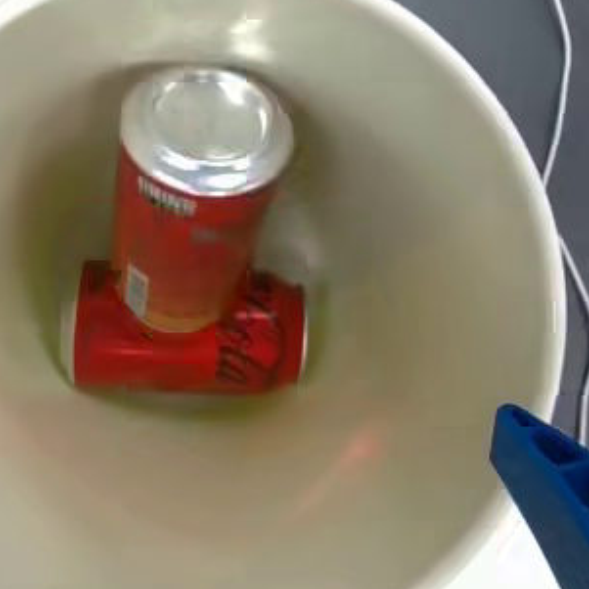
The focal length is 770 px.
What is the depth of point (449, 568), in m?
0.22
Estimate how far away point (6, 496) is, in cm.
26.3
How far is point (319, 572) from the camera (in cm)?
24.6
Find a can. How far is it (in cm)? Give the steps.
Pixel: (196, 171)
Edges: (115, 193), (267, 205)
Apparent size = sqrt((267 - 115)^2 + (205 - 193)^2) = 152 px
Actual size: about 6.1 cm
Distance from the camera = focal length * actual size / apparent size = 770 * 6.1 / 152 = 30.9 cm
